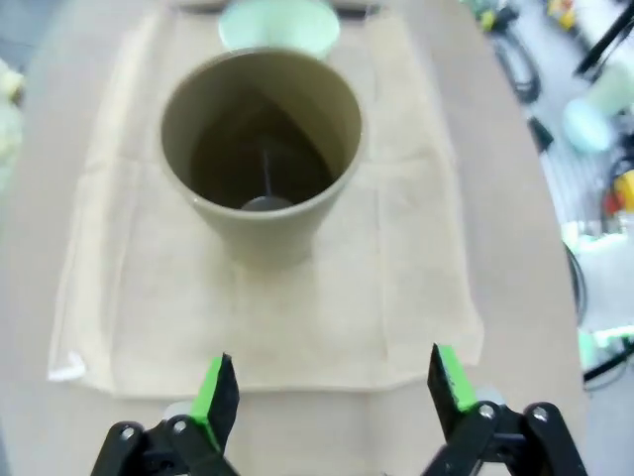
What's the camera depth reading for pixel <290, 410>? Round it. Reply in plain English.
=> From the lens, pixel <290, 410> is about 26 centimeters away.
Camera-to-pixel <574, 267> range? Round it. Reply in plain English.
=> The camera's distance to pixel <574, 267> comes out to 43 centimeters.
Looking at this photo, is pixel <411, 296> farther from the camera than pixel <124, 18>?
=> Nope.
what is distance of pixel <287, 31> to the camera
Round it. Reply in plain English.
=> Measured from the camera, pixel <287, 31> is 31 centimeters away.
